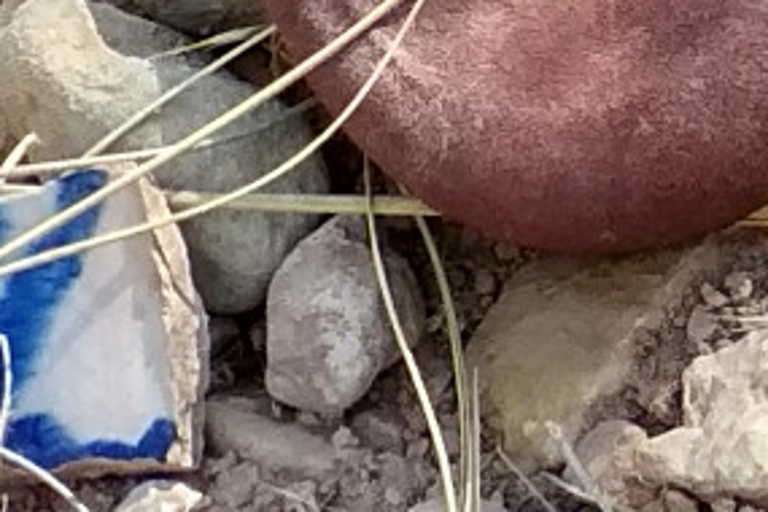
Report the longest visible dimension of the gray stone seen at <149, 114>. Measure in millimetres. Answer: 52 mm
